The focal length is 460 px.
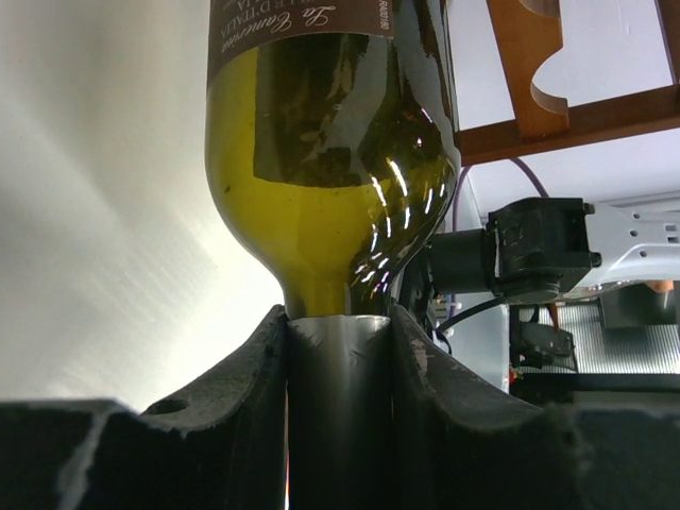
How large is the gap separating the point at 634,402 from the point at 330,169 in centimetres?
460.6

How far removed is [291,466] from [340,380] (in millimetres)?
25

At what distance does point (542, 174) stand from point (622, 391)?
3923mm

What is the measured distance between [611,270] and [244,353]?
36.5 cm

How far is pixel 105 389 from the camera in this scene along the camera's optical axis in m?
0.15

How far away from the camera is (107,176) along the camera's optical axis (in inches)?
6.41

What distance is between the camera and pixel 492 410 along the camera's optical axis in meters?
0.07

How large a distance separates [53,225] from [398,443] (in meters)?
0.12

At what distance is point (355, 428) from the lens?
0.347ft

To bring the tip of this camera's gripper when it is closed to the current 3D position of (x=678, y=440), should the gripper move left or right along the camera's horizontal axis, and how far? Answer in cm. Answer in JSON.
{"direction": "right", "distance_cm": 2.3}

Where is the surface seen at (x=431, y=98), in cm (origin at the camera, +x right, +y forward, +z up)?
(2.3, 11.4, 3.9)

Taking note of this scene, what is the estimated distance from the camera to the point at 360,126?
106mm

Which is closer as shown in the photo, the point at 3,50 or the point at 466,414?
the point at 466,414

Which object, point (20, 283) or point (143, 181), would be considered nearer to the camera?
point (20, 283)

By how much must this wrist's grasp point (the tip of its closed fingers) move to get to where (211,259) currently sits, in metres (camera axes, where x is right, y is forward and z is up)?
(-0.058, 0.056, 0.017)

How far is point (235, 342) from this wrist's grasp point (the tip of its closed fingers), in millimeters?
83

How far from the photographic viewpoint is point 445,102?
4.73 inches

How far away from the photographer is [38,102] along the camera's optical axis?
144 millimetres

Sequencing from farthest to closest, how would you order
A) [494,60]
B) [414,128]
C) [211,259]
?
[494,60]
[211,259]
[414,128]

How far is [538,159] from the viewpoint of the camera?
0.72m

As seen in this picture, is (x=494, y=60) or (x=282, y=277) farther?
(x=494, y=60)

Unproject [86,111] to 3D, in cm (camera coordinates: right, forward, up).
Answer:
(-8.7, 15.8, 4.9)

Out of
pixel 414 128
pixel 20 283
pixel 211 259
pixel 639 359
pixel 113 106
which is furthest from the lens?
pixel 639 359

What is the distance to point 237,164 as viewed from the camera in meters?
0.11

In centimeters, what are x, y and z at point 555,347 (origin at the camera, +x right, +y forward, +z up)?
(186.1, 391.8, -80.4)

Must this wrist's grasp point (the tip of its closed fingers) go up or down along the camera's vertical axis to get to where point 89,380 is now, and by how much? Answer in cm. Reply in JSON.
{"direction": "down", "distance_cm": 2.2}

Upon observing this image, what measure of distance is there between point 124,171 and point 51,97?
0.03m
